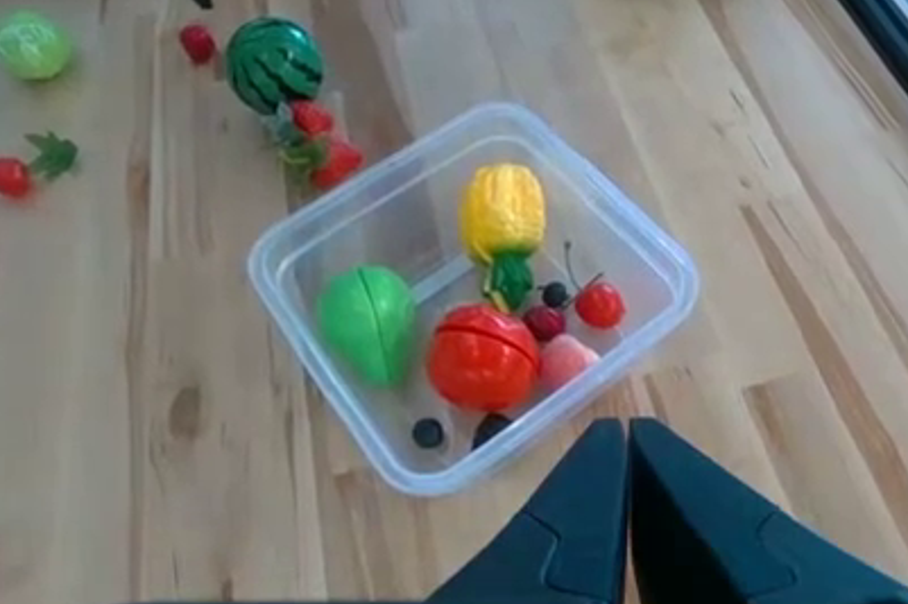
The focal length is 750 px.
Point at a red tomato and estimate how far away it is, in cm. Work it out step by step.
Location: (485, 347)
Edges: (429, 358), (537, 358)
Span in the image = 537 - 429 = 108 px
Physical span ≈ 5.2 cm
Distance from the camera = focal length × physical span / span in the image = 750 × 5.2 / 108 = 36.1 cm
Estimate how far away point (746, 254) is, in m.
0.43
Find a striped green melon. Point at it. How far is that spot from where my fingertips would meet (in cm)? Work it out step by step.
Where the fingertips would meet: pixel (631, 451), depth ≈ 10.9 cm
Striped green melon: pixel (272, 57), depth ≈ 45.2 cm
Ahead = object depth - fingertip depth = 45.2 - 10.9 = 34.3 cm
Right of the fingertips ≈ -18.5 cm
Down from the fingertips ≈ -18.2 cm
Total distance = √(ahead² + right² + down²) = √(34.3² + (-18.5)² + (-18.2)²) = 43.0 cm
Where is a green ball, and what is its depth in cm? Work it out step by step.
Location: (32, 48)
Edges: (5, 66), (50, 21)
Span in the image = √((50 - 5)² + (66 - 21)²) = 64 px
Physical span ≈ 4.2 cm
Distance from the camera = focal length × physical span / span in the image = 750 × 4.2 / 64 = 49.2 cm
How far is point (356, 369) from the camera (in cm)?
40.1
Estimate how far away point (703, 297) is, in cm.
41.5
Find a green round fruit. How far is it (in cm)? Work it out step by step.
Location: (363, 302)
Edges: (365, 265), (365, 378)
Span in the image = 378 - 265 = 113 px
Physical span ≈ 5.8 cm
Distance from the camera = focal length × physical span / span in the image = 750 × 5.8 / 113 = 38.5 cm
